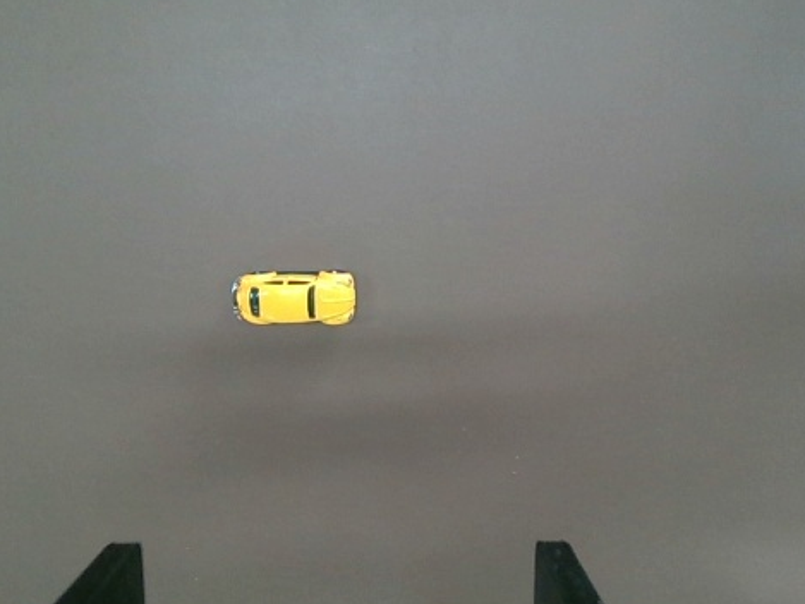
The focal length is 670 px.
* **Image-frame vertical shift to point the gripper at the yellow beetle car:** up
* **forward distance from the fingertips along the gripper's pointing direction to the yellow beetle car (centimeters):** 42.1
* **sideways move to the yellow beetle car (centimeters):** 9.0 left
